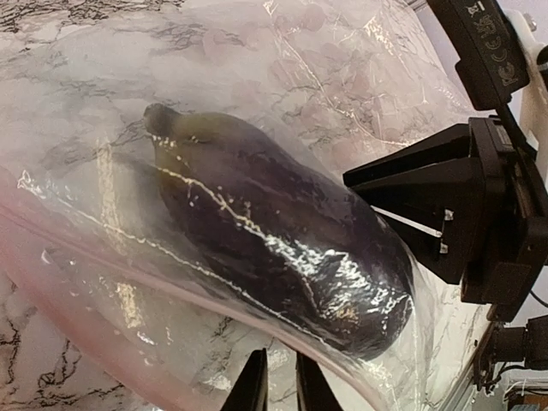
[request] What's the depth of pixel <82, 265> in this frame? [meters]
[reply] It's about 0.101 meters away.
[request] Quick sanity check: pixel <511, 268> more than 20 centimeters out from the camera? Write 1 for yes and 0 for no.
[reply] 0
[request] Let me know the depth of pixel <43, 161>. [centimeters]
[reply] It's roughly 9.8 centimeters from the lens.
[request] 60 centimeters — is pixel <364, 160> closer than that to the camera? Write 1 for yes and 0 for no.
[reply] 1
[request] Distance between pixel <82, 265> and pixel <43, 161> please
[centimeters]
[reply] I'd say 5.0 centimeters.
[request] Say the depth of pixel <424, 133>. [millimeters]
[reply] It's roughly 337 millimeters from the lens.
